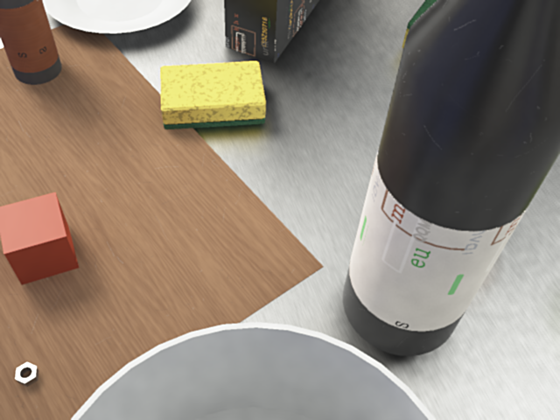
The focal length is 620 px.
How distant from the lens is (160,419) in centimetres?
37.4

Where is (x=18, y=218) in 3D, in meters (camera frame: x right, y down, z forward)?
(-0.189, 0.006, 0.448)

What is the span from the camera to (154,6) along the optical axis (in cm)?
67.3

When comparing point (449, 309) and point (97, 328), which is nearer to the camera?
point (449, 309)

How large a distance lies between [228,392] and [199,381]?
0.03 metres

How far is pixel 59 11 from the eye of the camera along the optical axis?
0.64 meters

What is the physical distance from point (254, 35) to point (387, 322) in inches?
13.17

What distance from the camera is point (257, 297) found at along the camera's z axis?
0.47 m

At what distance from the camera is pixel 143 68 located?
0.62 m

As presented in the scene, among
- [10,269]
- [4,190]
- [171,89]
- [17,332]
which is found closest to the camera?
[17,332]

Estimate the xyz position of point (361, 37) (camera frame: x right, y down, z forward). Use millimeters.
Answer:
(88, -186, 664)

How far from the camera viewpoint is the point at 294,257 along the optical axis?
489 mm

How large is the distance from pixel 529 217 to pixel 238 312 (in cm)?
26.2

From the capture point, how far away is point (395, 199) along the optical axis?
13.02 inches

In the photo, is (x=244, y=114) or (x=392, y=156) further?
(x=244, y=114)

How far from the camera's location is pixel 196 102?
0.55m

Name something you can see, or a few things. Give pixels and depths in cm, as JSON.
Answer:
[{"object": "nut", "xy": [24, 369], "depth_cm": 42.0}, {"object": "sponge", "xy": [212, 94], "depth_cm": 56.0}, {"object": "cube", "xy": [37, 238], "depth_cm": 43.8}]

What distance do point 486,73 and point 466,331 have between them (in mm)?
256
